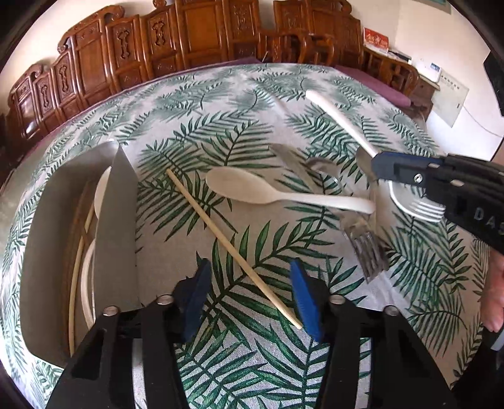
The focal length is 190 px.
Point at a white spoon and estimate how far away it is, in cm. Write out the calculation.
Location: (283, 193)
Edge pixels: (205, 176), (344, 210)
Size in pixels = √((344 - 205)² + (210 - 176)²) = 143 px
Real size ≈ 13.2 cm
Depth = focal length · real size / size in pixels = 190 · 13.2 / 143 = 17.5 cm
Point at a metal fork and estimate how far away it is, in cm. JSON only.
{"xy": [369, 249], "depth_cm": 14.0}
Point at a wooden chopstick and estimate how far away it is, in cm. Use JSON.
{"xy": [233, 249], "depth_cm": 14.3}
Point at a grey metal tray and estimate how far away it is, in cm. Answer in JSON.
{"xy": [113, 220], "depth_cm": 11.9}
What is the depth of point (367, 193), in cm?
17.8
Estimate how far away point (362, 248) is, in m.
0.142
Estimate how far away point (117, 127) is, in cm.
27.3
